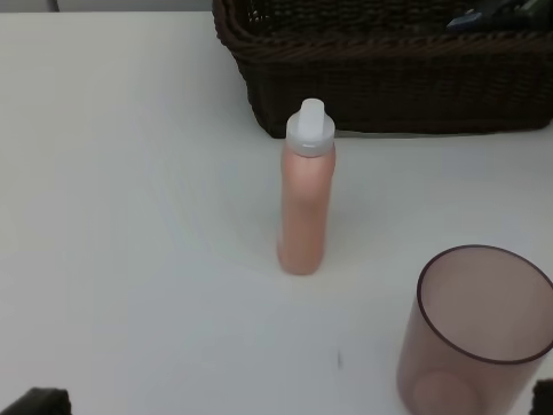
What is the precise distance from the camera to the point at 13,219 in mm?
493

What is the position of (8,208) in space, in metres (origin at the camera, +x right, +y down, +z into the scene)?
(-0.191, 0.001, 0.500)

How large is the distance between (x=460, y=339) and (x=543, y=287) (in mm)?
69

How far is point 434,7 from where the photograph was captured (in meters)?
0.662

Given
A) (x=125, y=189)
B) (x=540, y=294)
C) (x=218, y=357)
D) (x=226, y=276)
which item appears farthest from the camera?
(x=125, y=189)

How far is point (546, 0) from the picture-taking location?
20.64 inches

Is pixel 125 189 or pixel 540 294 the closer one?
pixel 540 294

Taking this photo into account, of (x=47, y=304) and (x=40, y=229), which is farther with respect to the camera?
(x=40, y=229)

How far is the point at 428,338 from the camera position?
339 millimetres

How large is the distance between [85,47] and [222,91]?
5.37 inches

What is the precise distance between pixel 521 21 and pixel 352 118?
14.2cm

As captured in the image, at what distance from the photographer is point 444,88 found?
51.8cm

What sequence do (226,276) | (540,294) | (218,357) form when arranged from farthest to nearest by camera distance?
1. (226,276)
2. (218,357)
3. (540,294)

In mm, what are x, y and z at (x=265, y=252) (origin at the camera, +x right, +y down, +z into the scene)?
(-8, 32, 482)

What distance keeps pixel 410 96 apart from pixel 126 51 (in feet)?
0.862

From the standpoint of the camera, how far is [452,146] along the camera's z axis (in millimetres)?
560

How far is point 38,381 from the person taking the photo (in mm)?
411

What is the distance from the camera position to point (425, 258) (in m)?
0.483

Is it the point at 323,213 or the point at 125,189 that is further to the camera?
the point at 125,189

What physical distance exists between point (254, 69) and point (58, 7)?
32.9 centimetres

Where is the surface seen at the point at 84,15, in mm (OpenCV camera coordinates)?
(-180, -179, 665)

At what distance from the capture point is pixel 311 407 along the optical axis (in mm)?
406

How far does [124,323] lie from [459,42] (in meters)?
0.289
